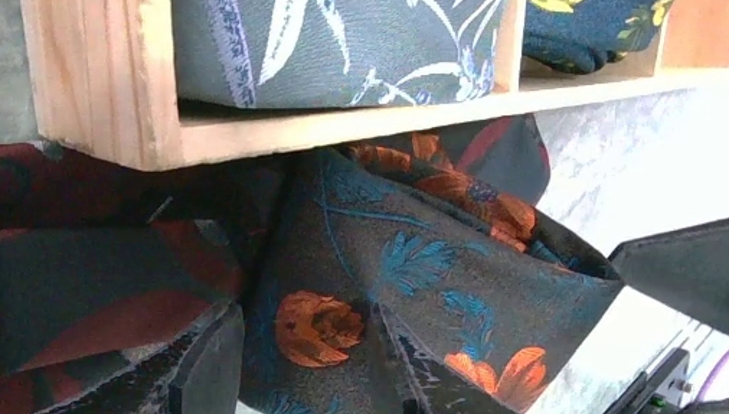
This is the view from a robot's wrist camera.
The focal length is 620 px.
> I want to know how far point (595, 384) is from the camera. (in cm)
43.1 cm
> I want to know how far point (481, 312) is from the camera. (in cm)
15.4 cm
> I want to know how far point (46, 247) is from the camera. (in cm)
12.6 cm
